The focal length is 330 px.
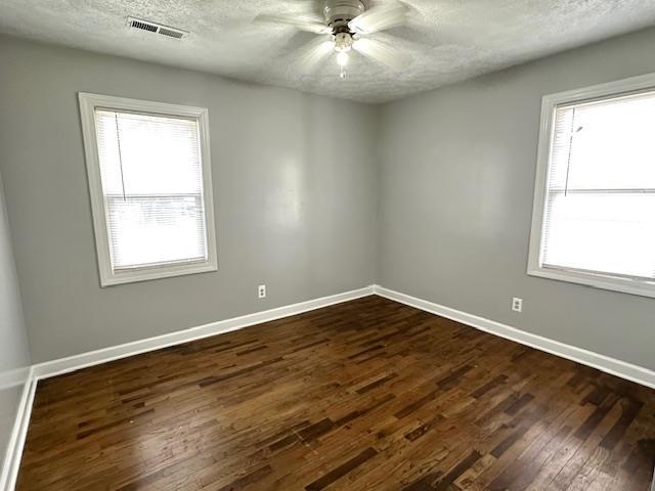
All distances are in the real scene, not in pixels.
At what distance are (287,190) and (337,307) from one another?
1596mm

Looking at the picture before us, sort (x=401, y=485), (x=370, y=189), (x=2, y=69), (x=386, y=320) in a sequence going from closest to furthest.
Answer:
(x=401, y=485)
(x=2, y=69)
(x=386, y=320)
(x=370, y=189)

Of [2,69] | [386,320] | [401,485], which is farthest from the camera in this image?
[386,320]

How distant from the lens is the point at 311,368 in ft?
8.93

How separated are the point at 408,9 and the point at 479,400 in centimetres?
260

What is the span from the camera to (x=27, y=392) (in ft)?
7.55

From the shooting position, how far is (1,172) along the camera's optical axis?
2.36m

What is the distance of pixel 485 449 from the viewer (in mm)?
1842

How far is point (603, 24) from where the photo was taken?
86.9 inches

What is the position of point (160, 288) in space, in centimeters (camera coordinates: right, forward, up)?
(-156, 306, -41)

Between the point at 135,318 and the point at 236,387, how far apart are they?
1.24m

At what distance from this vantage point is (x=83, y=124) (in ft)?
8.48

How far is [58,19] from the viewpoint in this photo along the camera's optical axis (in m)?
2.11

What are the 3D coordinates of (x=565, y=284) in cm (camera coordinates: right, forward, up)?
(206, 283, -34)

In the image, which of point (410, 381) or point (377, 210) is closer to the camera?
point (410, 381)

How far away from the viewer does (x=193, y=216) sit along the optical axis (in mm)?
3209

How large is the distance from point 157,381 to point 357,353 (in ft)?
5.43

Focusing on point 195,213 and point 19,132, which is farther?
point 195,213

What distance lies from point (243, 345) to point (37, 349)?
159 centimetres

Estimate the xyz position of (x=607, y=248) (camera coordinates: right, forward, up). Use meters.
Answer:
(2.22, 2.60, -0.02)

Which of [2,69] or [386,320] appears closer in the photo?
[2,69]

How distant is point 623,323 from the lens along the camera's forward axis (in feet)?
8.33

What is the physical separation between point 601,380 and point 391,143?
3.20m
